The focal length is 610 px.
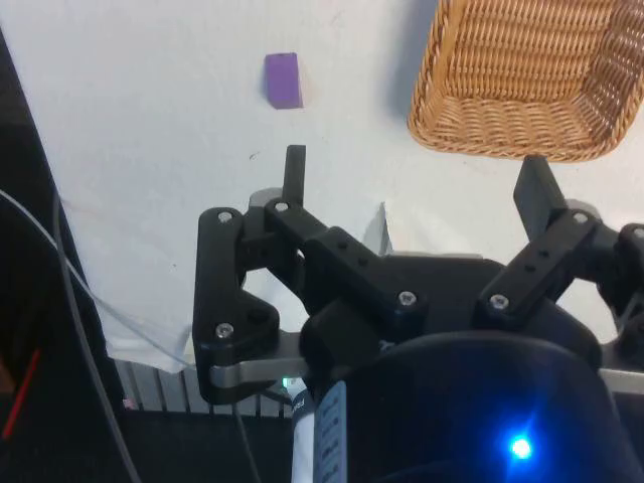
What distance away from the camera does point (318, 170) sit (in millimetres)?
663

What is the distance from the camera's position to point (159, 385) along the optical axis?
1004 millimetres

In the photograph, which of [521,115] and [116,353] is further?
[116,353]

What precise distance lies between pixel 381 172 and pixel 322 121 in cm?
9.1

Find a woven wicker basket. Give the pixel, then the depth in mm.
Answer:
(503, 140), 565 mm

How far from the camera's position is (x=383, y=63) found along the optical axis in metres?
0.569

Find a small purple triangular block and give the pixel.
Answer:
[283, 79]

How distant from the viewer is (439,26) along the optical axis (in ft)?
1.568

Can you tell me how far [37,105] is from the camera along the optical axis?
61.6 cm

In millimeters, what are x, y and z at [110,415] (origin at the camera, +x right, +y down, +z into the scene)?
(-236, 180, 683)

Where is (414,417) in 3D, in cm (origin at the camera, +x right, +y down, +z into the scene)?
(1.6, 2.8, 10.6)

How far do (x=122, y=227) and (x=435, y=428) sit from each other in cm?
68.6

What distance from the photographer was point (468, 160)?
2.123 feet

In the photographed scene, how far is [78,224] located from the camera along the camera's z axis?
28.92 inches

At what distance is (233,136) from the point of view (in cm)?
63.3

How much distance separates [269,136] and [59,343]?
0.898 metres

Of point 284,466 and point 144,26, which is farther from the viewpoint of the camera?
point 284,466

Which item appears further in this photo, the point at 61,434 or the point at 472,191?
the point at 61,434

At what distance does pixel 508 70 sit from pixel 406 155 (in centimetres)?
13.4
